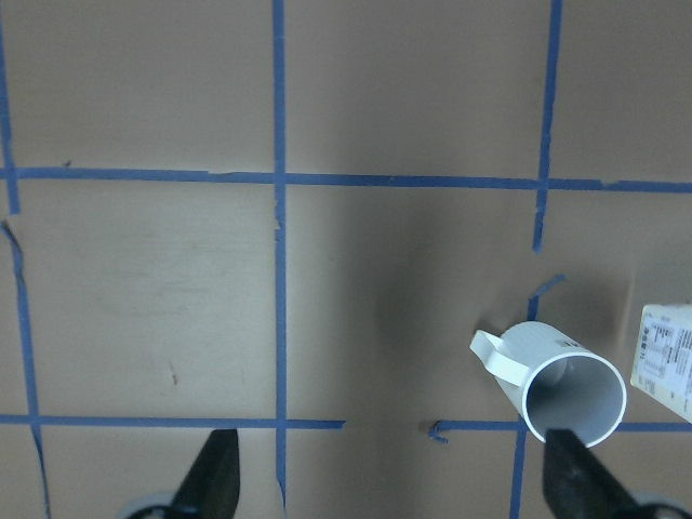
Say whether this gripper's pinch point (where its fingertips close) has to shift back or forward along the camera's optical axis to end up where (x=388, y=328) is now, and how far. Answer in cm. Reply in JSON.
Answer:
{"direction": "forward", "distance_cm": 32.1}

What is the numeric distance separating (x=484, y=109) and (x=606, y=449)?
36.2 cm

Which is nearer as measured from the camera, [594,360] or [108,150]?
[594,360]

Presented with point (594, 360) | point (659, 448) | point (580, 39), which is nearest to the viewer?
point (594, 360)

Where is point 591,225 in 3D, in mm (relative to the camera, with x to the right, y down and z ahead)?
(228, -34, 469)

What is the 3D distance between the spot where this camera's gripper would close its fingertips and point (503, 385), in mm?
317

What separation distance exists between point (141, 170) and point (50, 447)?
29.0cm

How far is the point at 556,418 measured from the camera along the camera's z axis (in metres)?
0.445

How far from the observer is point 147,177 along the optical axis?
1.479ft

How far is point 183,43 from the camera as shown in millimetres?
432

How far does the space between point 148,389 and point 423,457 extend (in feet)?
0.917

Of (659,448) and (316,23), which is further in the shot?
(659,448)

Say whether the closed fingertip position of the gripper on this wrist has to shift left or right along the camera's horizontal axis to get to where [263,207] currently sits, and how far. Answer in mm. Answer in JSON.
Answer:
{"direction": "left", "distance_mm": 91}

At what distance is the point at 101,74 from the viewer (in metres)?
0.434

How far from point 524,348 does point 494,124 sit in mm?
200

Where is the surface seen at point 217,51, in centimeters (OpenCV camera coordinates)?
(-11.3, -18.2, 43.4)

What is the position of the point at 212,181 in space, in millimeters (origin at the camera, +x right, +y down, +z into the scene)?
(-123, -73, 453)

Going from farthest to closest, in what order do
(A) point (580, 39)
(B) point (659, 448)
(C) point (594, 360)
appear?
(B) point (659, 448)
(A) point (580, 39)
(C) point (594, 360)

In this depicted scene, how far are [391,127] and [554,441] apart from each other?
0.354 m

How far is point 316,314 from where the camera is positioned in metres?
0.477

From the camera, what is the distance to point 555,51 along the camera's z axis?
1.447 feet

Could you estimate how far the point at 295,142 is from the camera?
449 millimetres

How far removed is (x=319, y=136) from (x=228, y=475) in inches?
14.06

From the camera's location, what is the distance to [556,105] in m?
0.449

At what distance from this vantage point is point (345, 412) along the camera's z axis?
0.495 metres

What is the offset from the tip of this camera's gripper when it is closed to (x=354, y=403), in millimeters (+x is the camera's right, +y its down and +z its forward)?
(-7, 83, 333)
